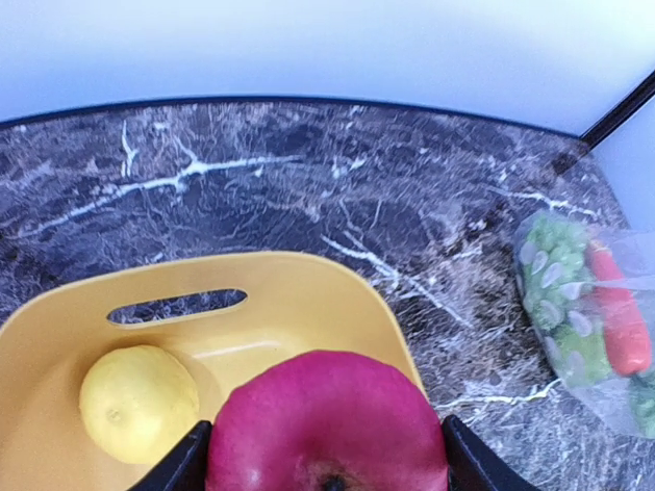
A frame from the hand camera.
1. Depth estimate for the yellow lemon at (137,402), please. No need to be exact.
16 cm
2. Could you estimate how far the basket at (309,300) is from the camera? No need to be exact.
20 cm
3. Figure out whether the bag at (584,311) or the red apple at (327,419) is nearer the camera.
the red apple
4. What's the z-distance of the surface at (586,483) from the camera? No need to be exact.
28 cm
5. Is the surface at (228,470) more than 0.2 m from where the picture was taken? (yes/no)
no
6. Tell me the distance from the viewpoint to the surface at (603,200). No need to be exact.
53 cm
